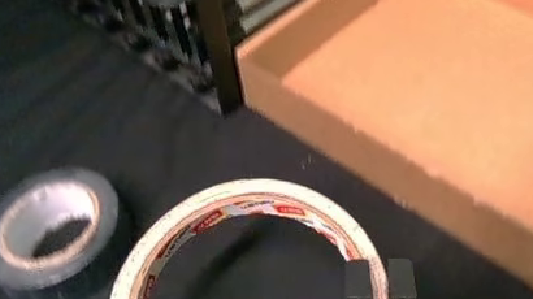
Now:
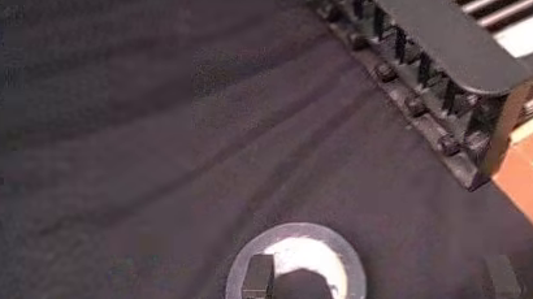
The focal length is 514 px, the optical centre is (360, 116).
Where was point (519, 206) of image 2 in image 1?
[268, 116]
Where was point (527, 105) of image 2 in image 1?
[242, 24]
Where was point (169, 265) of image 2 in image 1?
out of view
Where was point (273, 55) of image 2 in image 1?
[26, 54]
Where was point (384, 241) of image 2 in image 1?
[147, 175]
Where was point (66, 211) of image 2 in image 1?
out of view
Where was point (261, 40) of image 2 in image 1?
[13, 45]
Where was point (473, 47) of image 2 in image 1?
out of view
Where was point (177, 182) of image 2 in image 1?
out of view
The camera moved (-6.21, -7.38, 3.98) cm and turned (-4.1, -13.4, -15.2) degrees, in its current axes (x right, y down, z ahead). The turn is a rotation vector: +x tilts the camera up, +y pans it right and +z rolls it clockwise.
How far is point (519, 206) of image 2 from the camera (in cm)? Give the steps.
In image 1: (268, 116)
Lens distortion: small
Without the rotation = (268, 116) rotated by (4.1, 13.4, 15.2) degrees = (396, 72)
Shift in y = 72 - 206 = -134 px
Pixels from centre = 72 - 116 = -44 px
Depth = (focal length × move down - pixels from centre × move ahead) / shift = (514 × (-7.38) - (-44) × 3.98) / (-134) = (-3793.32 - (-175.12)) / (-134) = -3618.2 / (-134) = 27.0 cm
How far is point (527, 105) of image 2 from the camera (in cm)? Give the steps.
In image 1: (242, 24)
Lens distortion: small
Without the rotation = (242, 24) rotated by (4.1, 13.4, 15.2) degrees = (395, -24)
Shift in x = 395 - 527 = -132 px
Pixels from centre = 395 - 360 = 35 px
Depth = (focal length × move right - pixels from centre × move ahead) / shift = (514 × (-6.21) - 35 × 3.98) / (-132) = (-3191.94 - 139.3) / (-132) = -3331.24 / (-132) = 25.2 cm
